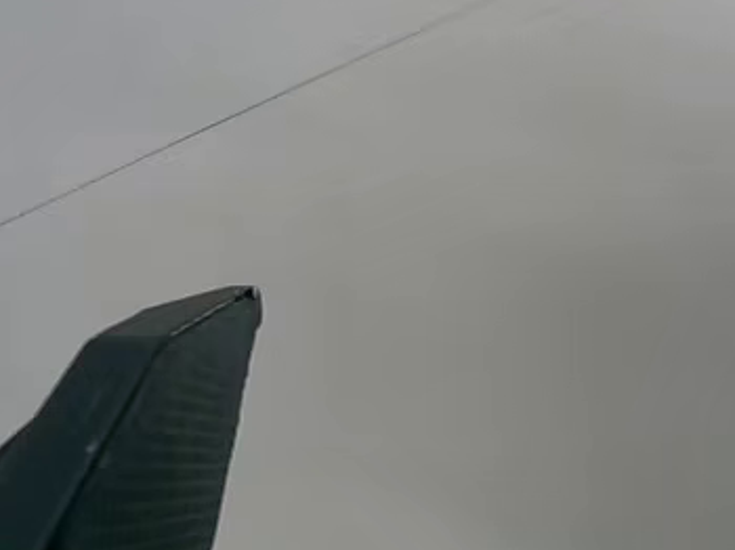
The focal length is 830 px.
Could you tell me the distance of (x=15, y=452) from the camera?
67 mm

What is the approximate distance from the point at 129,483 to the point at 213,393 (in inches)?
0.83

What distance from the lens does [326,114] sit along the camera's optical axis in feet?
0.76

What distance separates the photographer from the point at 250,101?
0.24 metres

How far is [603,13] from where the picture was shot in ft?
0.82

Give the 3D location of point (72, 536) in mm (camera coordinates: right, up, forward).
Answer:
(-21, -19, 62)

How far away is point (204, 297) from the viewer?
100 millimetres

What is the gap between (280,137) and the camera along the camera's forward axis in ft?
0.74

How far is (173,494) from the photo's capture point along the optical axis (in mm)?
77

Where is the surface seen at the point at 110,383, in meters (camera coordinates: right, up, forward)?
(-0.021, -0.009, 0.073)

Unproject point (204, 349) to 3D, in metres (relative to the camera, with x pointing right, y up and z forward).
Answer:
(-0.016, -0.008, 0.087)

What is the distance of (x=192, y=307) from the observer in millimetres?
93

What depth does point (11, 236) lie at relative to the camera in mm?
212
